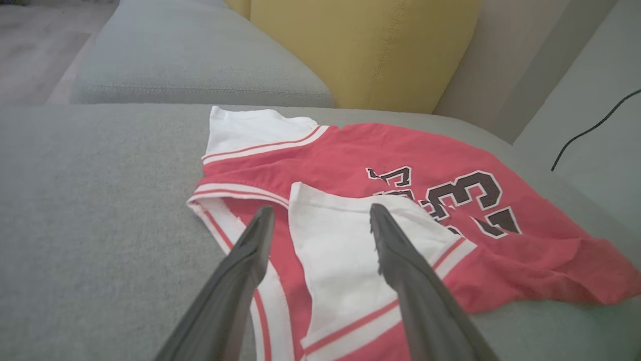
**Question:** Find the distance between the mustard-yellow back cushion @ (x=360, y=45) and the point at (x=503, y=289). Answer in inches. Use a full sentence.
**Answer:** Taking depth into account, the mustard-yellow back cushion @ (x=360, y=45) and the point at (x=503, y=289) are 23.4in apart.

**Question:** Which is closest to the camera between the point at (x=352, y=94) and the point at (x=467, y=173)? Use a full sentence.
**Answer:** Out of the point at (x=352, y=94) and the point at (x=467, y=173), closest to the camera is the point at (x=467, y=173).

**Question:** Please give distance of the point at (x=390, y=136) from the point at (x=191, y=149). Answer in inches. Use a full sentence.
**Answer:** Going straight from the point at (x=390, y=136) to the point at (x=191, y=149) covers 9.0in.

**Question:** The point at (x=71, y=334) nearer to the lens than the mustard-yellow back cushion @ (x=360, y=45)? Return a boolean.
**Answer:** true

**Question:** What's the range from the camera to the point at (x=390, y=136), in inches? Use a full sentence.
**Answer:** Seen from the camera, the point at (x=390, y=136) lies at a depth of 12.2in.

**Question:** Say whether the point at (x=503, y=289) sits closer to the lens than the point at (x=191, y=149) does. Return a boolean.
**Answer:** true

